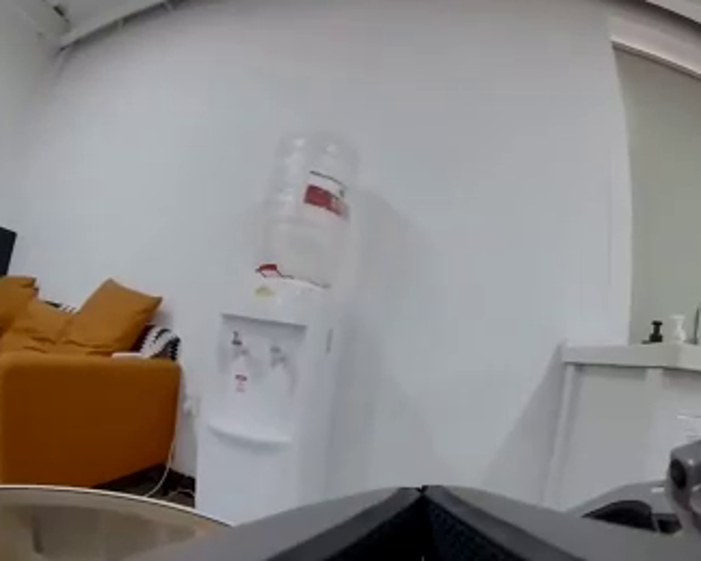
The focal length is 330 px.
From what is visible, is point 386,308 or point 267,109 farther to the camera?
point 267,109

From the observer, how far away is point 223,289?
50.27 inches

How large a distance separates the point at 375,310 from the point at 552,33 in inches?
63.19

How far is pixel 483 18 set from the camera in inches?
52.46

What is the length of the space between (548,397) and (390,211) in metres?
0.856

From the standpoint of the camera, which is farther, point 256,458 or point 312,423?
point 312,423

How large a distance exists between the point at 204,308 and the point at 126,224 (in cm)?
69.5

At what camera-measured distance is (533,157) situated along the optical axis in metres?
1.101

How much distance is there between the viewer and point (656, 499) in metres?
0.115

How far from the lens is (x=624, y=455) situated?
494mm

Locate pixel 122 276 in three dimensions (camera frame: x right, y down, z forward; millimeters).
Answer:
(-1077, -41, 1450)

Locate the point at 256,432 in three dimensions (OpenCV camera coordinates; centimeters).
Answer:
(-25.1, 37.9, 78.6)

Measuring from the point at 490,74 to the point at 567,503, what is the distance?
1651 mm

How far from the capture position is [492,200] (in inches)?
43.25

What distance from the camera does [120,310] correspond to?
1.245m

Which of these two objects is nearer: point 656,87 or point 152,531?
point 152,531

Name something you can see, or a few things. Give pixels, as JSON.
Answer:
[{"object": "water dispenser", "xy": [280, 351]}]

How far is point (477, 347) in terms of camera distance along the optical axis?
992 millimetres
